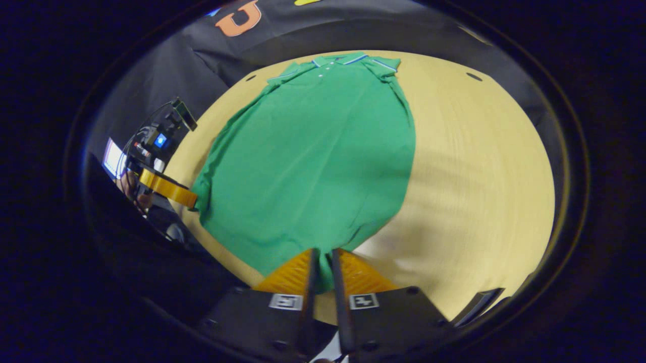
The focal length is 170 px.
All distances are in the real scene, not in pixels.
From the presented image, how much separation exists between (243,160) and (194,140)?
1.226 ft

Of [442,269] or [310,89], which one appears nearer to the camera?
[442,269]

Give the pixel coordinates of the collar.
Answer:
(339, 59)

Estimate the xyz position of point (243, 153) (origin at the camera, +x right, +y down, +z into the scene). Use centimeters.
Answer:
(-13.4, -6.1, 24.1)

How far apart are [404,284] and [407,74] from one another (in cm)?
40.5

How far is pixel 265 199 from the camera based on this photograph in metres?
0.185

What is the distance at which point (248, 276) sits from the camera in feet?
0.485

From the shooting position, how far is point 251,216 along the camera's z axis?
0.594 feet

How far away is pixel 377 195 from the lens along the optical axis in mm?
146

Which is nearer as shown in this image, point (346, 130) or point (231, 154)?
point (346, 130)

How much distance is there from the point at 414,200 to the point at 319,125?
164mm

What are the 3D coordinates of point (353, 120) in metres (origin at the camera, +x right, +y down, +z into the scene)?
(0.039, -0.100, 0.200)

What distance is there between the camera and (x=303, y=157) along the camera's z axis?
7.71 inches

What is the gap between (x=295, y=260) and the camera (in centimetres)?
11.5

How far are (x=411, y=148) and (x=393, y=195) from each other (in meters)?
0.066

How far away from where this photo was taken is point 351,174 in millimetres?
165

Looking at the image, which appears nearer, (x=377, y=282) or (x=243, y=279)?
(x=377, y=282)

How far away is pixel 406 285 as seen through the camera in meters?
0.103
